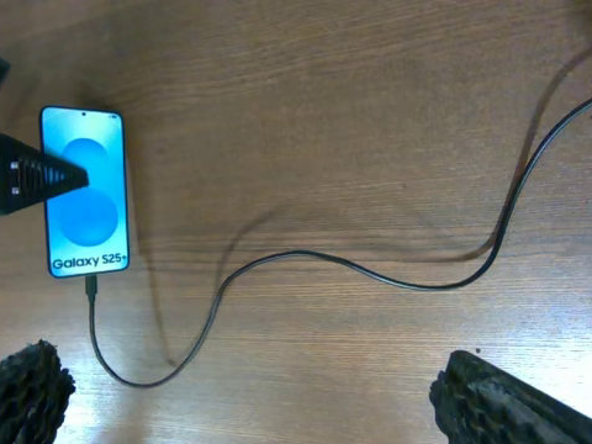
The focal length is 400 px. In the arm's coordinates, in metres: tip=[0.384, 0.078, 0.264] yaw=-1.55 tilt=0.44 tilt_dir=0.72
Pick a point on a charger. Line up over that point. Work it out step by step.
Charger: pixel (305, 254)
Spot straight below the gripper: (347, 233)
Error right in the picture ~ -0.037 m
Error up in the picture ~ -0.021 m
Picture right, in the arm's axes = (cos(yaw), sin(yaw)) = (cos(-1.55), sin(-1.55)) = (0.021, -1.000)
Picture up, in the arm's axes = (-sin(yaw), cos(yaw)) = (1.000, 0.021)
Move = error right * picture right + error up * picture up = -0.037 * (0.021, -1.000) + (-0.021) * (1.000, 0.021) = (-0.022, 0.037) m
Goal = tip + move = (0.384, 0.078) + (-0.022, 0.037) = (0.362, 0.115) m
Distance to move = sqrt((-0.022)**2 + 0.037**2) = 0.043 m
Lined up before moving (within 0.02 m)? 0.043 >= 0.02, so no
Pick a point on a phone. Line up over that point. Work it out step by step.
Phone: pixel (93, 216)
Spot straight below the gripper: (347, 233)
Error right in the picture ~ -0.236 m
Error up in the picture ~ 0.011 m
Picture right, in the arm's axes = (cos(yaw), sin(yaw)) = (cos(-1.55), sin(-1.55)) = (0.021, -1.000)
Picture up, in the arm's axes = (-sin(yaw), cos(yaw)) = (1.000, 0.021)
Move = error right * picture right + error up * picture up = -0.236 * (0.021, -1.000) + 0.011 * (1.000, 0.021) = (0.006, 0.236) m
Goal = tip + move = (0.384, 0.078) + (0.006, 0.236) = (0.390, 0.314) m
Distance to move = sqrt(0.006**2 + 0.236**2) = 0.236 m
Lined up before moving (within 0.02 m)? 0.236 >= 0.02, so no
